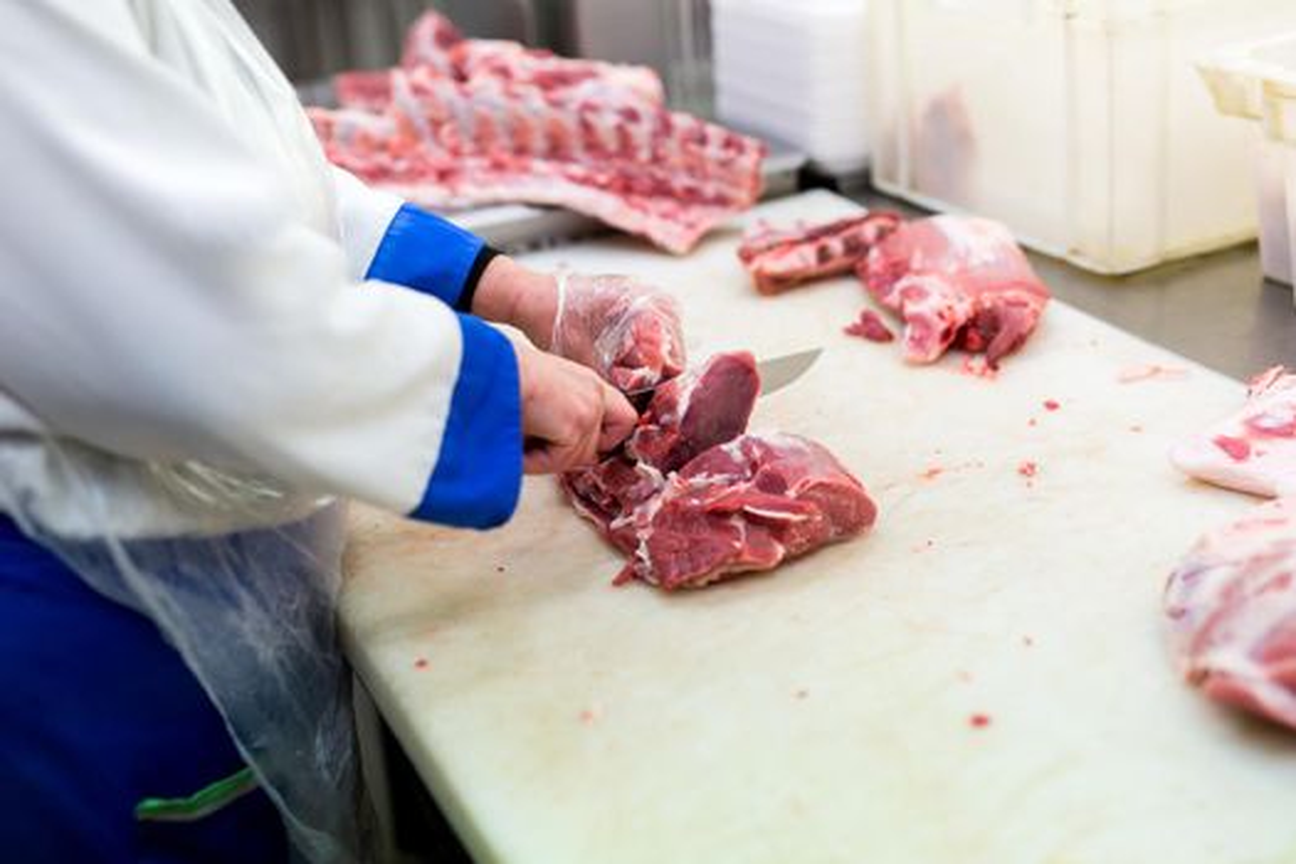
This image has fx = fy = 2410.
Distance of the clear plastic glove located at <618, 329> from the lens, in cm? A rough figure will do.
The clear plastic glove located at <618, 329> sits 170 centimetres from the camera.
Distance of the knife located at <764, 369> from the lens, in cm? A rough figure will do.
The knife located at <764, 369> sits 180 centimetres from the camera.
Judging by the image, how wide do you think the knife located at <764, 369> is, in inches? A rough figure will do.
The knife located at <764, 369> is roughly 1 inch across.
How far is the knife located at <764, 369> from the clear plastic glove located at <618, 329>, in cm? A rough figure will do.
The Euclidean distance from the knife located at <764, 369> to the clear plastic glove located at <618, 329> measures 15 centimetres.
